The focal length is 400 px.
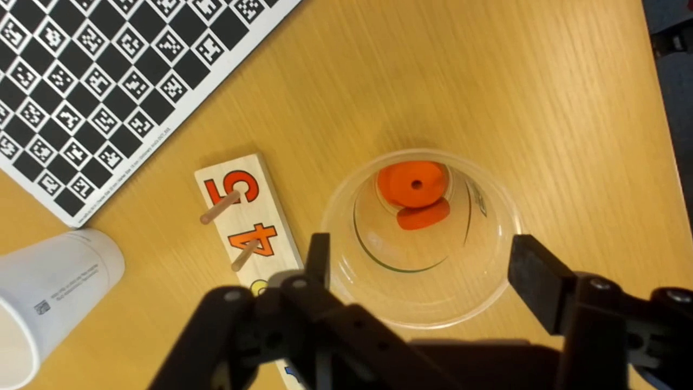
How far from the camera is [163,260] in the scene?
34.6cm

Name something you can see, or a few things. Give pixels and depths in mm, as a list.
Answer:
- white cup [65, 287]: 286 mm

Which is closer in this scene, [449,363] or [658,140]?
[449,363]

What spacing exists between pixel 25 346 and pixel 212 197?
6.11 inches

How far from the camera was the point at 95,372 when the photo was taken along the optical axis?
40.6 cm

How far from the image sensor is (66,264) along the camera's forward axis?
0.978ft

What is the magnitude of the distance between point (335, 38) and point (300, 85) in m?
0.040

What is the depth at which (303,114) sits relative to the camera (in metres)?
0.287

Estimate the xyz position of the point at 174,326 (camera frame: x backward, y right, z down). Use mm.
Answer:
(-370, -161, 120)

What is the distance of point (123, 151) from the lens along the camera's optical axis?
30.6 cm

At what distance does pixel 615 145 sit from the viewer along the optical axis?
10.40 inches

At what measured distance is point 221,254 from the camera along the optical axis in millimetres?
335

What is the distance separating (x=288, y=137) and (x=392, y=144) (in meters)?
0.077

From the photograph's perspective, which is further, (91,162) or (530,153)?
(91,162)

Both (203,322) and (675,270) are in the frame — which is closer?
(203,322)

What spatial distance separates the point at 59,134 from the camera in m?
0.304

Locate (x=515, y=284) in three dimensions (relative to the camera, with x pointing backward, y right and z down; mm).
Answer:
(-160, 67, 35)

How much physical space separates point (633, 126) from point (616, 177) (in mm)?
35
